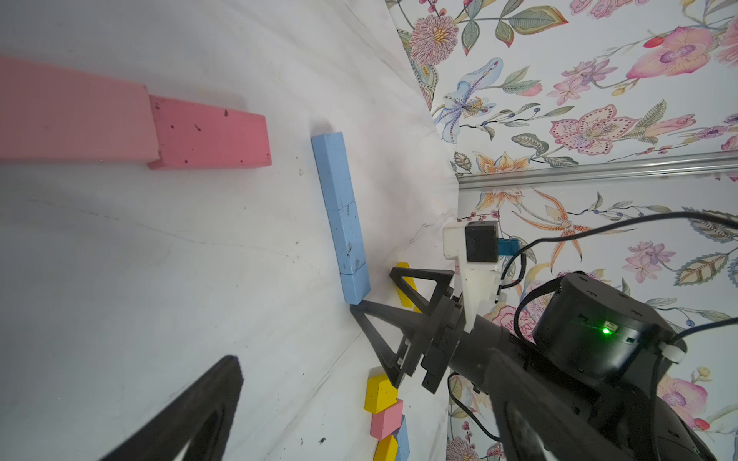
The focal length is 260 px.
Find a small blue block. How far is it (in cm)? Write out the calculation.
Pixel: (342, 218)
Endpoints: (341, 208), (354, 272)
Span in pixels = √((354 − 341)² + (272 − 208)²) = 65 px
Real span ≈ 5.8 cm
Distance from the camera = focal length × real span ÷ span in pixels = 260 × 5.8 ÷ 65 = 23.2 cm
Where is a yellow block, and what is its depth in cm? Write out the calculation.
Pixel: (380, 389)
Endpoints: (369, 378), (386, 408)
Span in pixels = √((386 − 369)² + (408 − 378)²) = 34 px
Real span ≈ 4.0 cm
Distance from the camera = focal length × real span ÷ span in pixels = 260 × 4.0 ÷ 34 = 30.6 cm
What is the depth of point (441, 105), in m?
0.589
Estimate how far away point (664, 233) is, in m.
0.598
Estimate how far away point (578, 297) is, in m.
0.183
